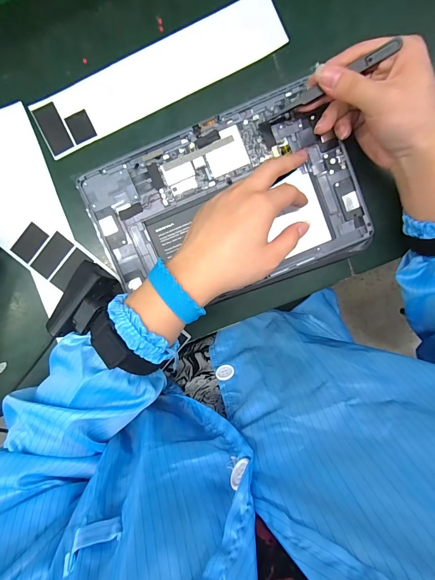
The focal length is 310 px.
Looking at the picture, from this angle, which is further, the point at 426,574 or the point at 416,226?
the point at 416,226

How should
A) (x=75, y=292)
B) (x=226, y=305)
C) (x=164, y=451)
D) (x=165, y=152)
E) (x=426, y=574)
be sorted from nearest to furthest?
(x=426, y=574), (x=164, y=451), (x=75, y=292), (x=165, y=152), (x=226, y=305)

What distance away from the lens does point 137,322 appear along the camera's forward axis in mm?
244

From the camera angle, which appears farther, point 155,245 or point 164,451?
point 155,245

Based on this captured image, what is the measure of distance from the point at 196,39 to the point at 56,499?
441mm

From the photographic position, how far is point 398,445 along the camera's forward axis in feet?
0.628

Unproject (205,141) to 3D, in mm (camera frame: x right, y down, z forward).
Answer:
(-13, -145, 304)

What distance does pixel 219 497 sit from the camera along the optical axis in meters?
0.194

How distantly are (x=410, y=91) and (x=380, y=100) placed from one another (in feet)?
0.068

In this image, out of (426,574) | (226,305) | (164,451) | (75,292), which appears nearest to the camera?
(426,574)

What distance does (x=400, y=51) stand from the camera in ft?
0.832

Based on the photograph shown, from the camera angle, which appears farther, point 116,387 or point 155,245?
point 155,245

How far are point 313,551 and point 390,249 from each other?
303mm

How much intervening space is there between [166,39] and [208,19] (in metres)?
0.047

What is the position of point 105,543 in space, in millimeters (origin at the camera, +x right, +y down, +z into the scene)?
(-69, 156, 183)

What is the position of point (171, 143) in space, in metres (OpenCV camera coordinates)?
(-0.045, -0.143, 0.303)

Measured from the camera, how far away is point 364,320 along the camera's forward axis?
1.106 metres

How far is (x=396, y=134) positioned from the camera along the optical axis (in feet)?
0.854

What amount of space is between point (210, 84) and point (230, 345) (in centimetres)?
28.4

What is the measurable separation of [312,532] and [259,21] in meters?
0.423

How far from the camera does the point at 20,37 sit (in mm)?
307

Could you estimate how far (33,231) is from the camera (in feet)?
1.084

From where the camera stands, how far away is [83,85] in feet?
1.047
